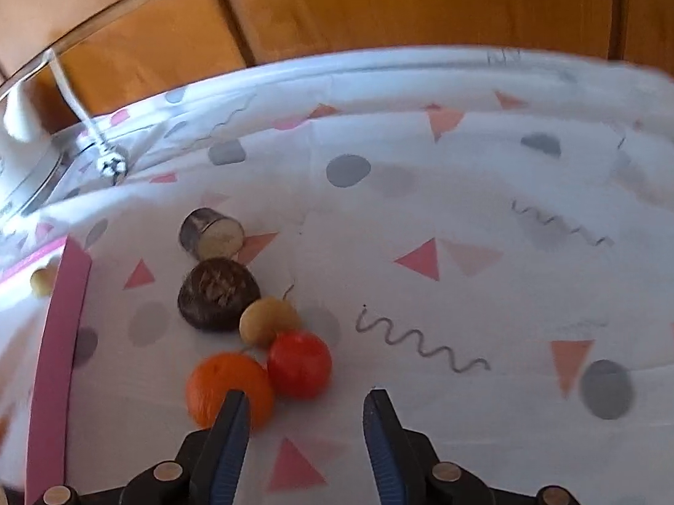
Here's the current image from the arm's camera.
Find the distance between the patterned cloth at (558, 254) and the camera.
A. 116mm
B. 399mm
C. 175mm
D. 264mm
C
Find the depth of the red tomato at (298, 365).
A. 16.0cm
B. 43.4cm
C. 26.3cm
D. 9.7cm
A
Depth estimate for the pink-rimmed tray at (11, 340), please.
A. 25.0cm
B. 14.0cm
A
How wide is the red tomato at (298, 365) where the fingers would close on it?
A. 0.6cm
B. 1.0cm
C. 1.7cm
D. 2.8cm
D
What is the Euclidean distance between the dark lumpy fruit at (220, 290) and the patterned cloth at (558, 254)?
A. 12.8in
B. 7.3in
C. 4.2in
B
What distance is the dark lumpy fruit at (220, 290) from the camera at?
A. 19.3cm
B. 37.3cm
A
